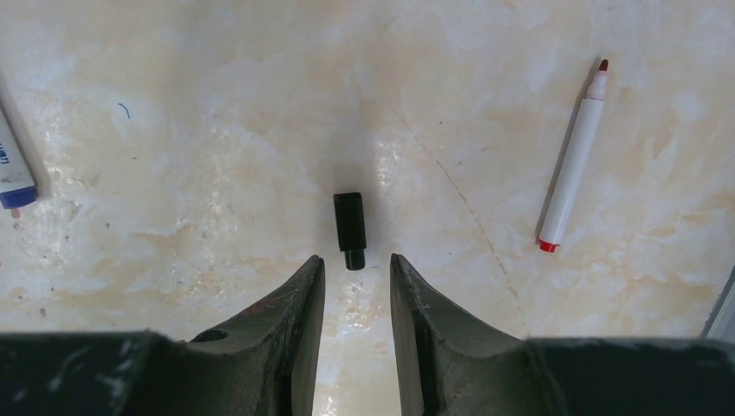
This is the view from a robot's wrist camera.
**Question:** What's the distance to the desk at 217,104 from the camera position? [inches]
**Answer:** roughly 6.0 in

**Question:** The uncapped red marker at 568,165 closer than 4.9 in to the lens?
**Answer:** no

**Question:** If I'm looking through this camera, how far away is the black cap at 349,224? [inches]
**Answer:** roughly 6.4 in

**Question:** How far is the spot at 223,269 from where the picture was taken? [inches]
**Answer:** roughly 6.7 in

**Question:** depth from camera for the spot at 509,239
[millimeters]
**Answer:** roughly 183 mm

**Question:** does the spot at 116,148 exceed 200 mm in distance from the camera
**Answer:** no

